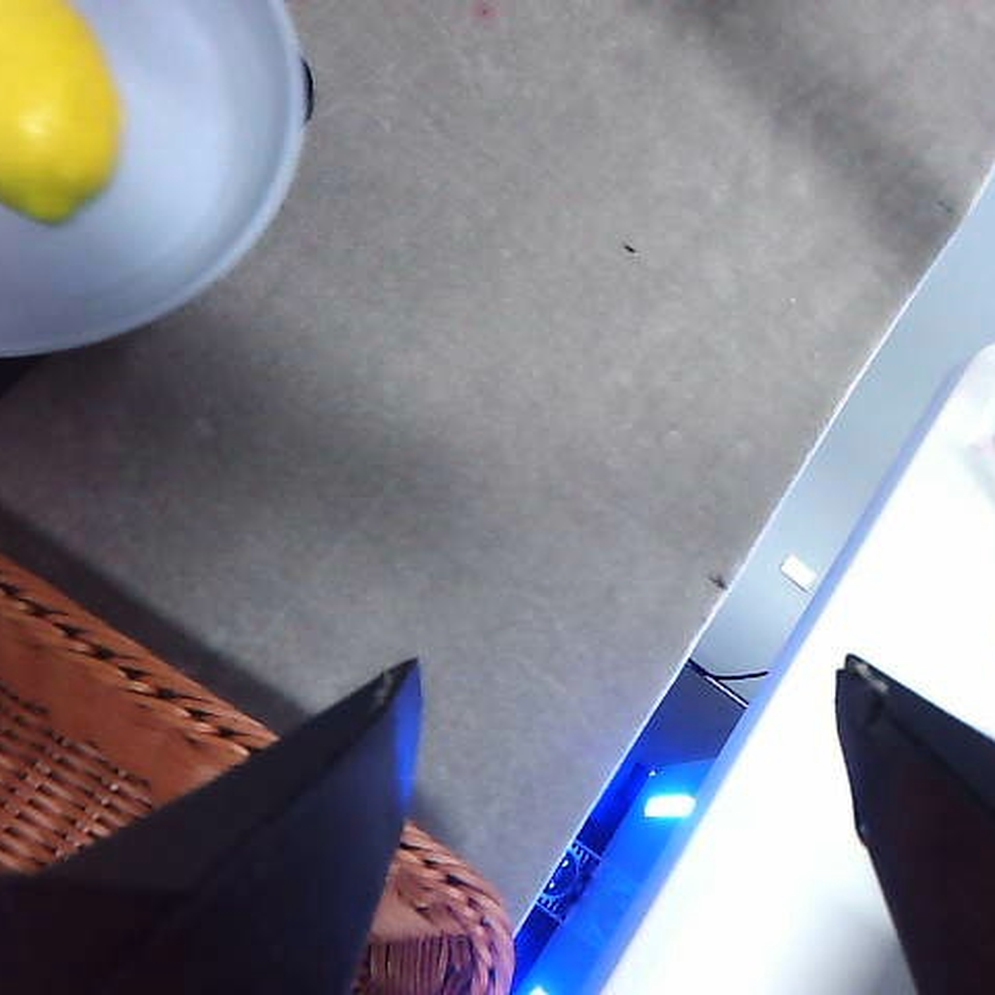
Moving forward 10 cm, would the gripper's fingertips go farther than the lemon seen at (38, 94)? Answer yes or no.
No.

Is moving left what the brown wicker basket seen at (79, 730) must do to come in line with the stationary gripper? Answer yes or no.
No.

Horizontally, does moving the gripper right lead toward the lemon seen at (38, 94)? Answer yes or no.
No.

